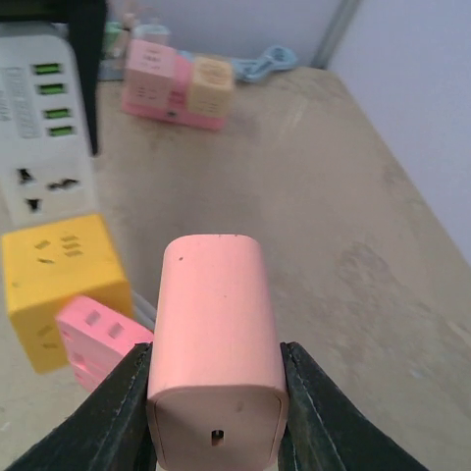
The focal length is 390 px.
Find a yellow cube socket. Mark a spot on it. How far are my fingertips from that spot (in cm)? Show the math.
Where the fingertips would meet: pixel (218, 367), depth ≈ 9.6 cm
Yellow cube socket: pixel (55, 262), depth ≈ 19.9 cm
Forward = object depth - fingertip depth = 19.9 - 9.6 = 10.3 cm
Right of the fingertips ≈ -8.4 cm
Down from the fingertips ≈ -1.8 cm
Straight-line distance = √(forward² + right² + down²) = √(10.3² + (-8.4)² + (-1.8)²) = 13.4 cm
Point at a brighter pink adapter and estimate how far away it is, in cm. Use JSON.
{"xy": [217, 380], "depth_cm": 6.6}
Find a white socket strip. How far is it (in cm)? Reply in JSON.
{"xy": [16, 68], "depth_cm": 17.7}
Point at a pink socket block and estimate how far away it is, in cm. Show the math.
Position in the image: (175, 113)
Edges: (171, 121), (182, 57)
Span in pixels = √((182 - 171)² + (121 - 57)²) = 65 px
Actual span ≈ 8.9 cm
Depth = focal length × actual span / span in pixels = 390 × 8.9 / 65 = 53.4 cm
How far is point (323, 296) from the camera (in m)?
0.452
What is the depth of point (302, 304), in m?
0.437
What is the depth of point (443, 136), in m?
0.588
